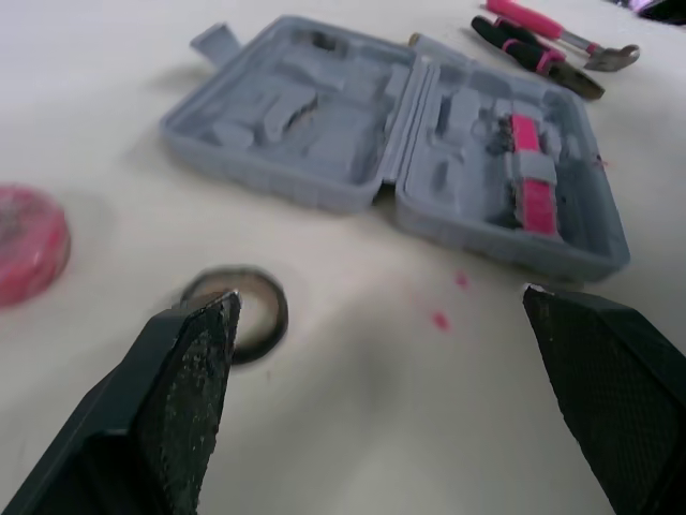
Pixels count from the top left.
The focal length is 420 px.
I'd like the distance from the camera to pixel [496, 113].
Maybe 11.6 in.
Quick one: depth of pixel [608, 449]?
2.8 in from the camera.
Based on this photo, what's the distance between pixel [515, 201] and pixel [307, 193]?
4.5 in
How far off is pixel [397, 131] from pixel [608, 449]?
Just about 8.3 in.
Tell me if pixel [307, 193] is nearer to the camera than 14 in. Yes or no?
yes
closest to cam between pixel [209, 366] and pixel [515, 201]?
Should be pixel [209, 366].
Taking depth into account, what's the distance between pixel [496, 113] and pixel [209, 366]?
About 11.1 in.
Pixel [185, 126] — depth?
Roughly 8.9 in.
